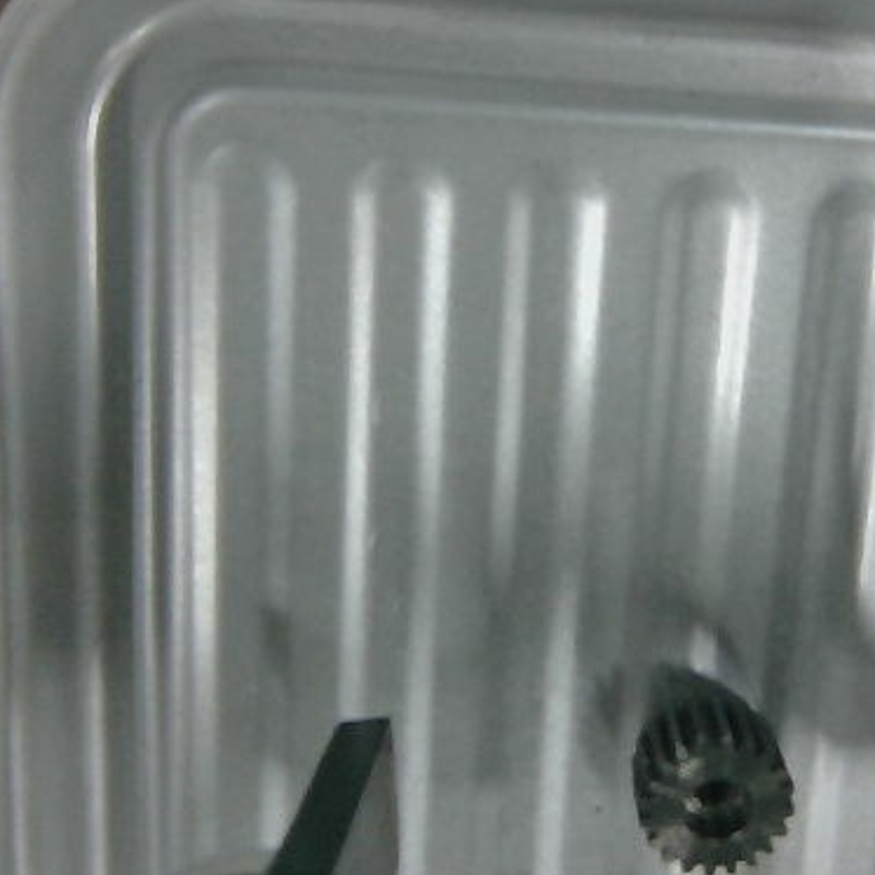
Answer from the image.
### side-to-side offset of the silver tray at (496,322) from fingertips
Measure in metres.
That's 0.023 m left.

